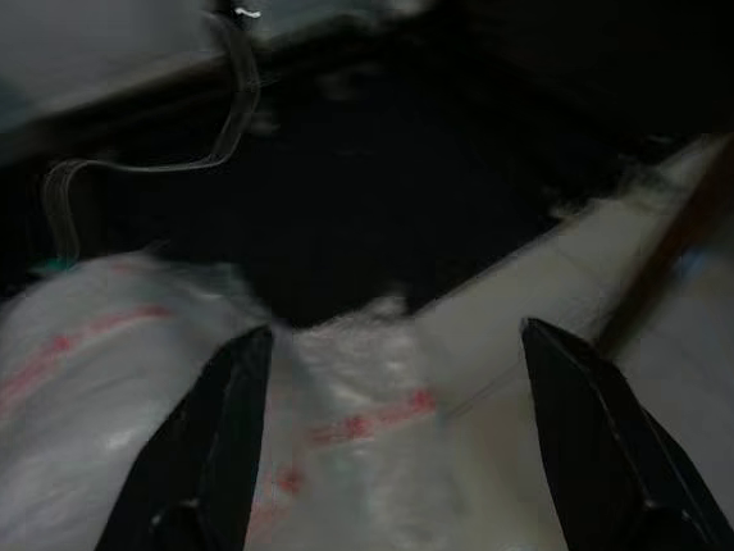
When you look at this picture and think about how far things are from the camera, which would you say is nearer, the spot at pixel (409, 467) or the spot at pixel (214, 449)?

the spot at pixel (214, 449)

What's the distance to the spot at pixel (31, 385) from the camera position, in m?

0.550 metres

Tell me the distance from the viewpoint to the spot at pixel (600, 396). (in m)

0.083 metres

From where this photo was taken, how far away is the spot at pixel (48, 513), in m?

0.485 metres

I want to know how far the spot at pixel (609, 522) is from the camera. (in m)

0.075 metres

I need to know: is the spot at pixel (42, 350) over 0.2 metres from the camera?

yes

